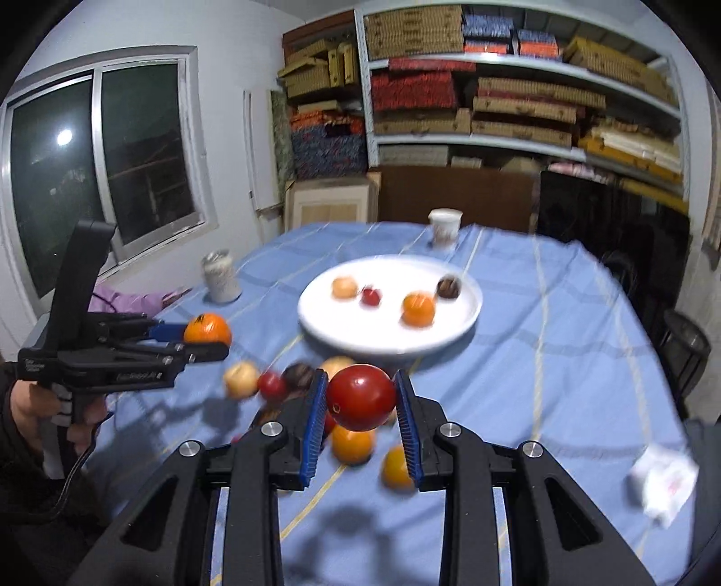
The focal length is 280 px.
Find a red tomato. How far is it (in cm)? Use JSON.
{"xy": [362, 396], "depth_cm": 10.8}
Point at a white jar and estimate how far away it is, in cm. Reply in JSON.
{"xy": [221, 275], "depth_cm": 45.6}
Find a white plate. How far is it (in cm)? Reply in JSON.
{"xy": [464, 325], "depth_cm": 31.7}
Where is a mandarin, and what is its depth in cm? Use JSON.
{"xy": [207, 329], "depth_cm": 20.6}
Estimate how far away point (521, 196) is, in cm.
114.2
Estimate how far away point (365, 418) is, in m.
0.11
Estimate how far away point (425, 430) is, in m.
0.08
